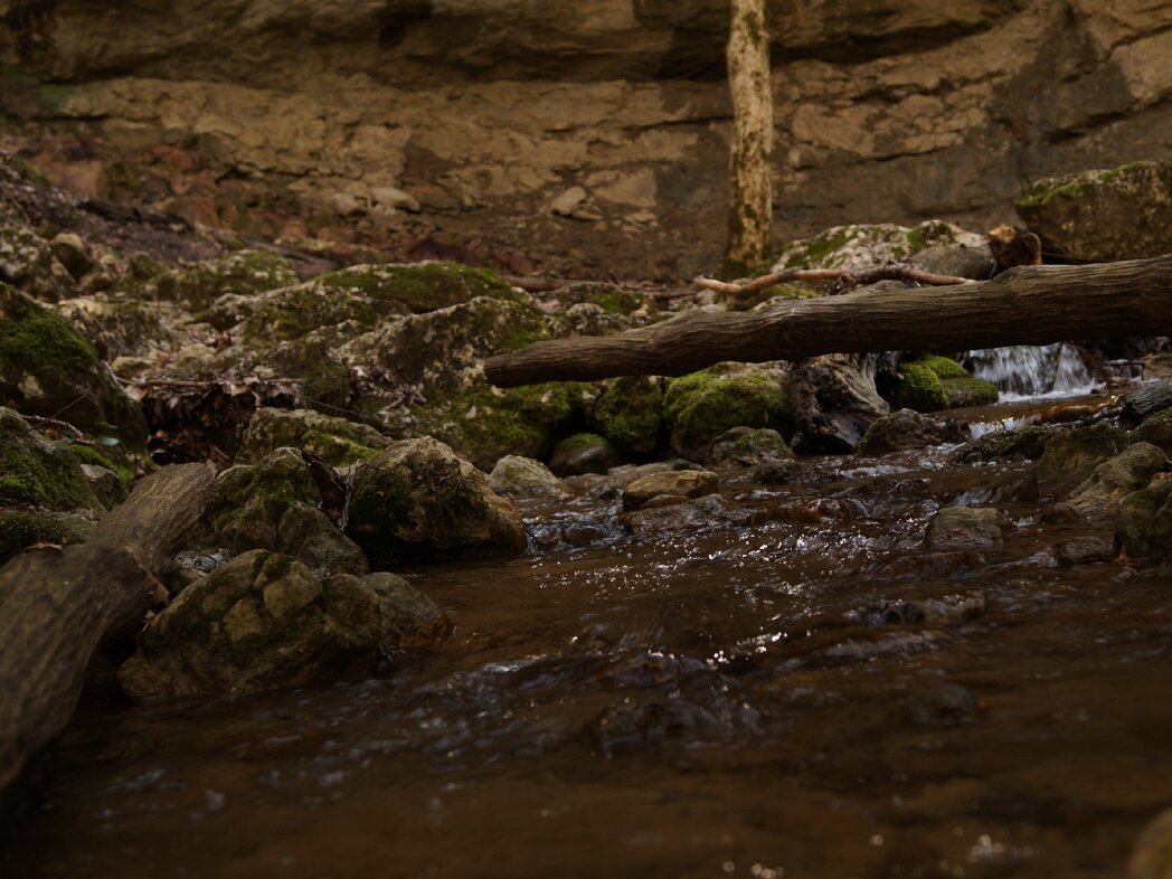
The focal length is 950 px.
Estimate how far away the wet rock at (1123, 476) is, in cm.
348.6
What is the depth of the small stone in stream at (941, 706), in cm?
173.4
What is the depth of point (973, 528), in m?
3.186
